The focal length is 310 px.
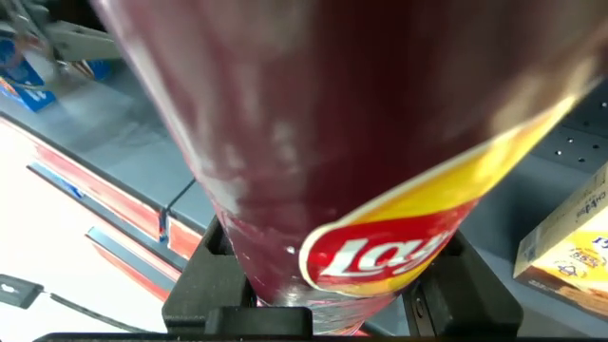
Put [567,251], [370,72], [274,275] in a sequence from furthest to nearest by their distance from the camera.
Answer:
[567,251], [274,275], [370,72]

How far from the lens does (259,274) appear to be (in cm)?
7.0

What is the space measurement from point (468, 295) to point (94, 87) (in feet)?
2.021

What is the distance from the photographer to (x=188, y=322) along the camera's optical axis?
7.3 centimetres

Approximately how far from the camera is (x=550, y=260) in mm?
243

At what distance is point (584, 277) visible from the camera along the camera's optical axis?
234 mm

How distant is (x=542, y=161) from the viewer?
1.189ft

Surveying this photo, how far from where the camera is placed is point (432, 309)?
0.257 feet

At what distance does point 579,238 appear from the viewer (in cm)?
21.3

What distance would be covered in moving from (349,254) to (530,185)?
0.373 meters

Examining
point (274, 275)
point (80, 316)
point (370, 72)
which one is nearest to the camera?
point (370, 72)

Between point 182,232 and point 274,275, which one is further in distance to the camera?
point 182,232

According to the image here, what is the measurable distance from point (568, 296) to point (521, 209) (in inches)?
3.69

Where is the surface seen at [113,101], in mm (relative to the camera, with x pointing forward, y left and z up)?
(494, 301, 109)

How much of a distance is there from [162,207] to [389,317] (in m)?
0.265

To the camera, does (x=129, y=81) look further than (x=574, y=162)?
Yes

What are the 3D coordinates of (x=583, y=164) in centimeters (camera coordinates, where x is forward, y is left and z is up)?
(34.7, -31.1, 0.6)

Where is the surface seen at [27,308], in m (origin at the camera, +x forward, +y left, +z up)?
(1.347, 1.193, -0.596)

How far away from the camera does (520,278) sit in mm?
278

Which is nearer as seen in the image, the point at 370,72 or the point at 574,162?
the point at 370,72

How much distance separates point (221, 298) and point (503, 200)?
0.348 metres

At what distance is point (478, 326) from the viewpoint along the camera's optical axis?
2.79 inches

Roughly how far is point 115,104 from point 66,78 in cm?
14.3
